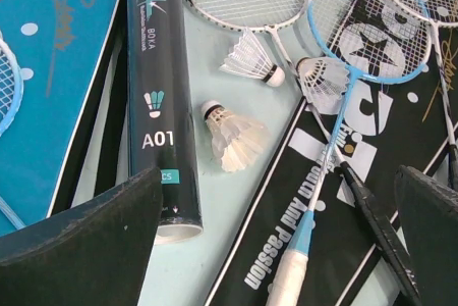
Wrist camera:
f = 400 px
In pixel coordinates, is x of the dark racket handle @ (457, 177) minus x of the white shuttlecock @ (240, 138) positive or negative?
Positive.
From the camera's viewpoint, should the dark racket handle be moved left or right to close the sideways gap to the white shuttlecock?
Left.
